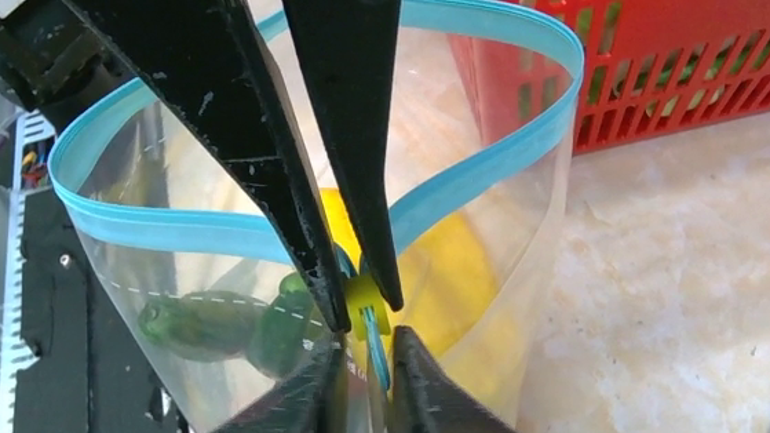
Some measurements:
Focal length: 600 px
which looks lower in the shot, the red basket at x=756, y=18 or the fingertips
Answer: In the shot, the fingertips appear lower than the red basket at x=756, y=18.
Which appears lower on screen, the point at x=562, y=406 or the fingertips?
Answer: The point at x=562, y=406 is lower in the image.
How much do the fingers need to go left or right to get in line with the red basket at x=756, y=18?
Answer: 21.0cm right, roughly.
